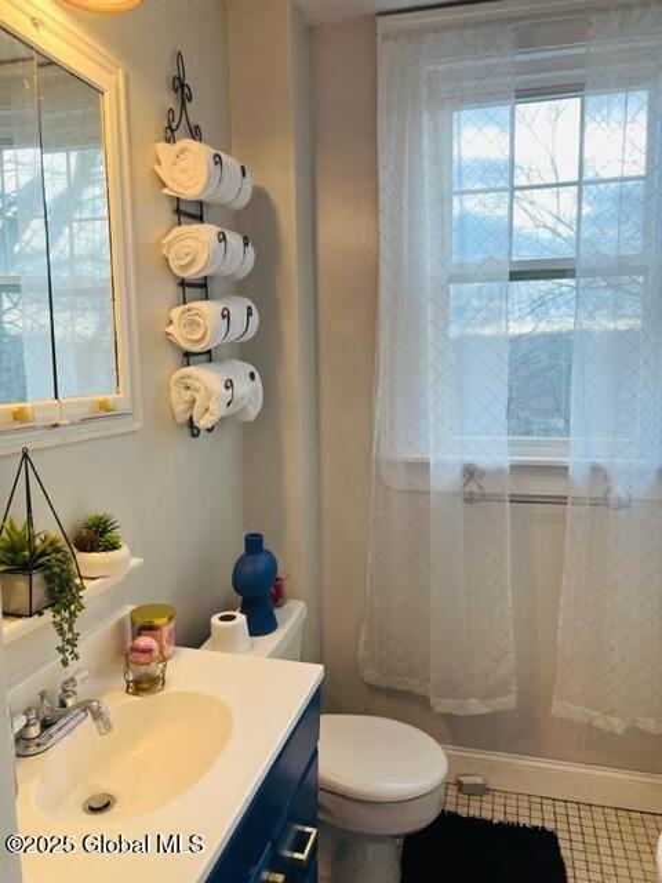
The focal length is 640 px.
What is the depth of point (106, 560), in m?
1.193
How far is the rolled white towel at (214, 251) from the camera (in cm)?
153.5
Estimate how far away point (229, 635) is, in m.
1.576
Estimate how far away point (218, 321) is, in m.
1.558
